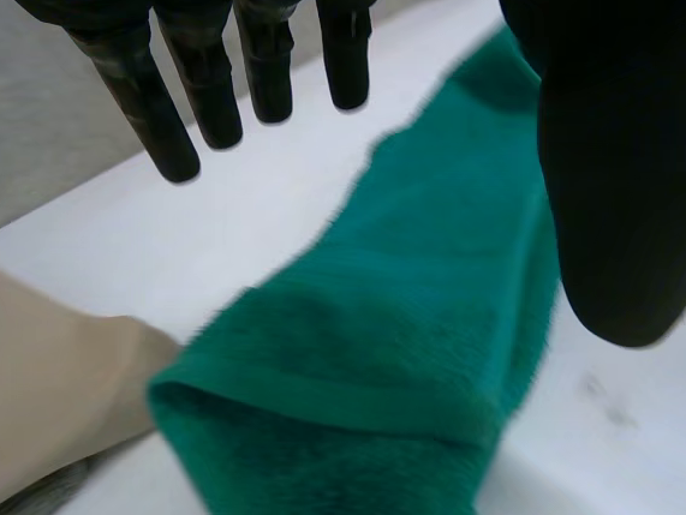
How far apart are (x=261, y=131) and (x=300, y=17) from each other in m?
0.314

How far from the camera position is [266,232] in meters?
0.388

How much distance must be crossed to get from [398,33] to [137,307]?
25.05 inches

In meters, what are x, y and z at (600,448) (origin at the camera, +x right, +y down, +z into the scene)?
(0.098, 0.073, 0.173)

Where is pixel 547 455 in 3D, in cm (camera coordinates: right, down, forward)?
(7.9, 7.7, 17.7)

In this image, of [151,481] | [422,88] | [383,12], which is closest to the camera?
[151,481]

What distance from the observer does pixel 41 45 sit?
0.577 m

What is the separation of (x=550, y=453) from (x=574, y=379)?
1.36 inches

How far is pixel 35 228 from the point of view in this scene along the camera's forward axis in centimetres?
56.3

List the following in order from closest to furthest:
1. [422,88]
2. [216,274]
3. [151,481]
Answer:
[151,481] → [216,274] → [422,88]

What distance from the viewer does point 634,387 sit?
0.185 m

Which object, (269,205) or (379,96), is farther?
(379,96)

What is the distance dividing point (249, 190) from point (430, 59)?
1.046ft

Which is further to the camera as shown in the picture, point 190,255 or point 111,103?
point 111,103

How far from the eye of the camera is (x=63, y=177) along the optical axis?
63.2 centimetres

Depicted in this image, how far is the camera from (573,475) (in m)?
0.169

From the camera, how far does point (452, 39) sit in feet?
2.167

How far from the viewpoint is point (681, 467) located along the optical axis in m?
0.161

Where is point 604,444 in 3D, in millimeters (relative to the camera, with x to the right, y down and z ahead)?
(100, 72, 173)

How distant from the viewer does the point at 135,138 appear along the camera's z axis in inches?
26.51

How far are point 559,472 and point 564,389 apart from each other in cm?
3.5

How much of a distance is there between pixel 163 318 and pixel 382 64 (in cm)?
48.3

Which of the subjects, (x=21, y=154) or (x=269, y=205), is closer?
(x=269, y=205)
